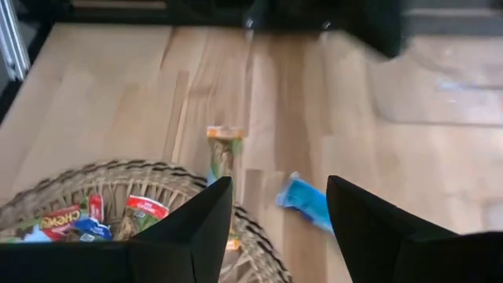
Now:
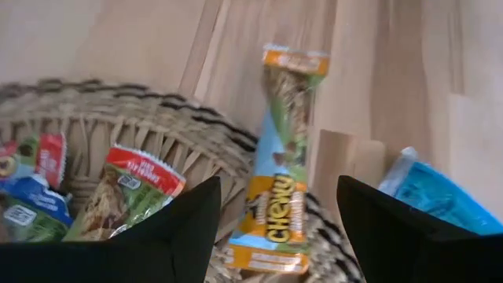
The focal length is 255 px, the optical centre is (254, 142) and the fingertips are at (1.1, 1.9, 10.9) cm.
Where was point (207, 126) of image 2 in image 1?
[179, 178]
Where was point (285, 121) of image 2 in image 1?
[219, 169]
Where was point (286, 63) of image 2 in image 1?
[220, 134]
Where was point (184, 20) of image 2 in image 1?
[161, 116]
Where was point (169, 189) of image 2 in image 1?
[161, 215]
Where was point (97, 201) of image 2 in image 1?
[124, 226]
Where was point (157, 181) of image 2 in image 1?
[154, 212]
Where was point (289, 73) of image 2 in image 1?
[219, 142]
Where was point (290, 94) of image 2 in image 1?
[220, 154]
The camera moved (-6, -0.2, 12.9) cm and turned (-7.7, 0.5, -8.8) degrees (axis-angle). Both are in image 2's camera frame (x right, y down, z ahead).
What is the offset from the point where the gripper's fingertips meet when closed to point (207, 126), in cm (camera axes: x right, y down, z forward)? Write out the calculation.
In image 1: (179, 178)
Lens distortion: small
With the camera's turn undone = (179, 178) rotated by (7.7, -0.5, 8.8) degrees = (175, 132)
Disparity in x = 175 - 207 = -32 px
Pixels from centre = 175 - 254 = -79 px
Depth = (focal length * move right - pixels from centre * move ahead) / disparity = (255 * (-6) - (-79) * 12.9) / (-32) = (-1530 - (-1019.1)) / (-32) = -510.9 / (-32) = 16.0 cm
Right of the camera = (x - centre x) * depth / focal length = (207 - 254) * 16.0 / 255 = -2.9 cm
Down from the camera = (y - centre y) * depth / focal length = (126 - 142) * 16.0 / 255 = -1.0 cm
From the fingertips = (right, down, depth) - fingertips = (-2.9, -1.0, 16.0) - (1.1, 1.9, 10.9) = (-4.0, -2.9, 5.1) cm
Between the fingers? no
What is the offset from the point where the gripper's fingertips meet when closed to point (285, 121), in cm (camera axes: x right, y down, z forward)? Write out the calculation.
In image 1: (219, 169)
Lens distortion: small
With the camera's turn undone = (219, 169) rotated by (7.7, -0.5, 8.8) degrees = (216, 129)
Disparity in x = 216 - 285 = -69 px
Pixels from centre = 216 - 254 = -38 px
Depth = (focal length * move right - pixels from centre * move ahead) / disparity = (255 * (-6) - (-38) * 12.9) / (-69) = (-1530 - (-490.2)) / (-69) = -1039.8 / (-69) = 15.1 cm
Right of the camera = (x - centre x) * depth / focal length = (285 - 254) * 15.1 / 255 = 1.8 cm
Down from the camera = (y - centre y) * depth / focal length = (121 - 142) * 15.1 / 255 = -1.2 cm
From the fingertips = (right, down, depth) - fingertips = (1.8, -1.2, 15.1) - (1.1, 1.9, 10.9) = (0.7, -3.1, 4.2) cm
Between the fingers? no
